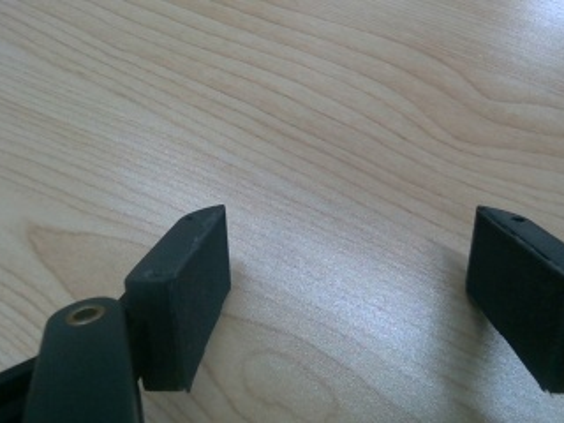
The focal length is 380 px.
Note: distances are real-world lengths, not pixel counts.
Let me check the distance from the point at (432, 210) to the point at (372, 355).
48 millimetres
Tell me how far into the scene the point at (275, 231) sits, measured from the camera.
116 millimetres
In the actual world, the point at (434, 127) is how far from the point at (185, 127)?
88 millimetres
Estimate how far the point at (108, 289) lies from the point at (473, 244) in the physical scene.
97 millimetres
